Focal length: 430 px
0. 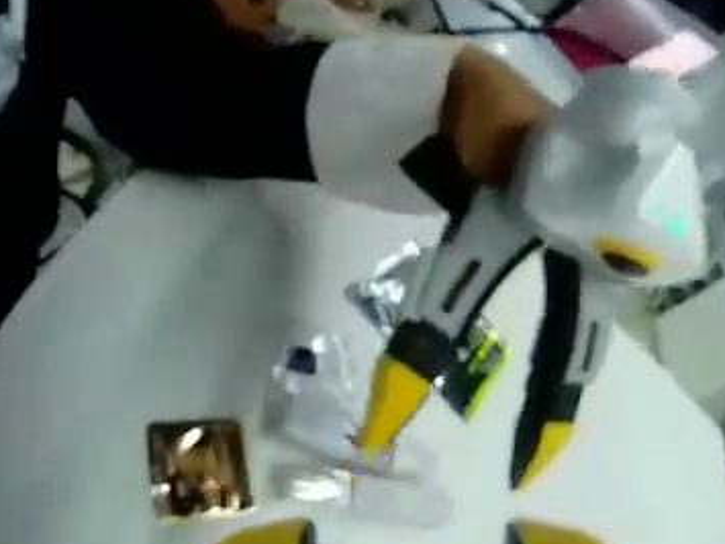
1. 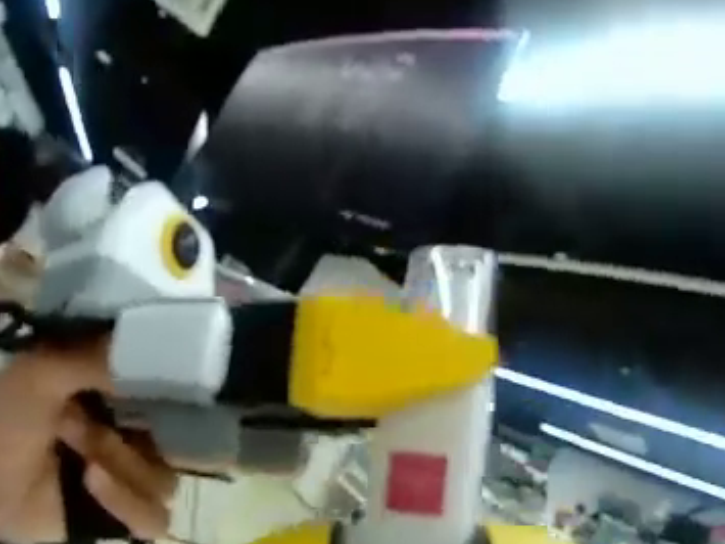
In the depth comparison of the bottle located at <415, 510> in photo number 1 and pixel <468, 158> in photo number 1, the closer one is the bottle located at <415, 510> in photo number 1.
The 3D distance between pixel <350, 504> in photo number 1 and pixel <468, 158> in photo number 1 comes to 3254 millimeters.
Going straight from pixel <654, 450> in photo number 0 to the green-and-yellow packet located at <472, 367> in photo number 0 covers 379 millimeters.
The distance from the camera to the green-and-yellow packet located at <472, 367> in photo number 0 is 391 millimeters.
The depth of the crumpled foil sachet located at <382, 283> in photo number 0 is 394 millimeters.
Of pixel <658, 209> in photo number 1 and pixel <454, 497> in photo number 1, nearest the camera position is pixel <454, 497> in photo number 1.
